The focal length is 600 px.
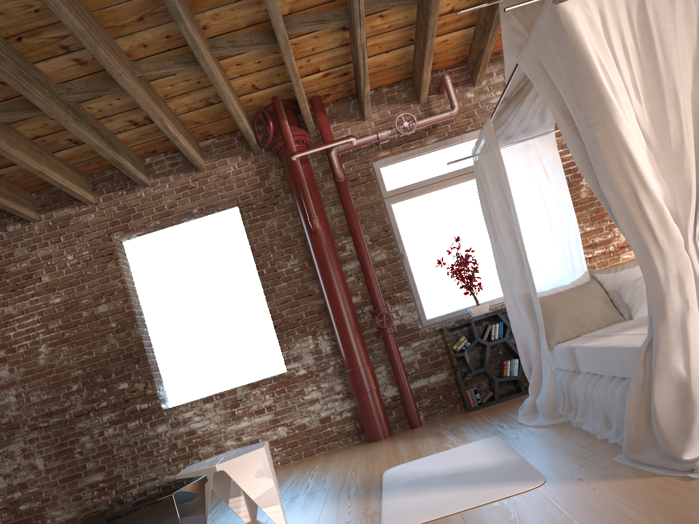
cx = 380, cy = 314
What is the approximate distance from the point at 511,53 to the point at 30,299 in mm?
5103

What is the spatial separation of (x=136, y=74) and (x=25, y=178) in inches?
80.6

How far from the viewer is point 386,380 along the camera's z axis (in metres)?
6.00

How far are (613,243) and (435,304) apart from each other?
1.89 metres

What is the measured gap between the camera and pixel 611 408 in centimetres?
327

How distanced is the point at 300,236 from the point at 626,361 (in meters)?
3.78

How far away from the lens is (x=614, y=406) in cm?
321

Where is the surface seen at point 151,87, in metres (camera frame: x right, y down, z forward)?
(-1.85, -1.83, 4.87)

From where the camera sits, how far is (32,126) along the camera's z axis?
16.3ft

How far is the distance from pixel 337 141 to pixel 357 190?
663 millimetres

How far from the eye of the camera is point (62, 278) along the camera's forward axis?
238 inches

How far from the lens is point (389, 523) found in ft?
9.75

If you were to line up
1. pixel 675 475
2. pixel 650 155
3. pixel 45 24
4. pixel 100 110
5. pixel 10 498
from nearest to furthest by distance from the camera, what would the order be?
pixel 675 475, pixel 650 155, pixel 45 24, pixel 100 110, pixel 10 498

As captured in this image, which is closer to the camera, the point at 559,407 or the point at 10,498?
the point at 559,407

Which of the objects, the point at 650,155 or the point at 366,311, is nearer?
the point at 650,155

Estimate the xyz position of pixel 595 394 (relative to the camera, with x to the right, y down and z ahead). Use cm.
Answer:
(125, 47, 348)

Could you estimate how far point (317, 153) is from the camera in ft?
20.1

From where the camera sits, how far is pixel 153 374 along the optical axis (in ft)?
19.8

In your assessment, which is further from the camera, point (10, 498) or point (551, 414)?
point (10, 498)

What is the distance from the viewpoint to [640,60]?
8.55 feet

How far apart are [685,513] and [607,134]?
154cm

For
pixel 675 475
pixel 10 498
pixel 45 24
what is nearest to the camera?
pixel 675 475

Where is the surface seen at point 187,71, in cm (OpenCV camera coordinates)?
(-150, -189, 468)
